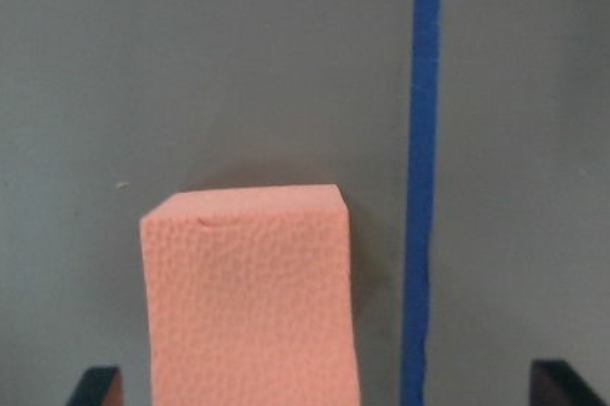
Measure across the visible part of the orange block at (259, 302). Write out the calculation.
Actual size ≈ 5.7 cm
Edges: (148, 309), (349, 297)
Apparent size = √((349 - 148)² + (309 - 297)²) = 201 px
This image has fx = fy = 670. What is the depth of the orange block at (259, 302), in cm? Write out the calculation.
Distance = focal length · actual size / apparent size = 670 · 5.7 / 201 = 19.0 cm
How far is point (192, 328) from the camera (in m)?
0.190
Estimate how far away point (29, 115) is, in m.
0.249
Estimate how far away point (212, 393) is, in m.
0.191
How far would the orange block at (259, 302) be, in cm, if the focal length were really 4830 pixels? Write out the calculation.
Distance = focal length · actual size / apparent size = 4830 · 5.7 / 201 = 137.0 cm
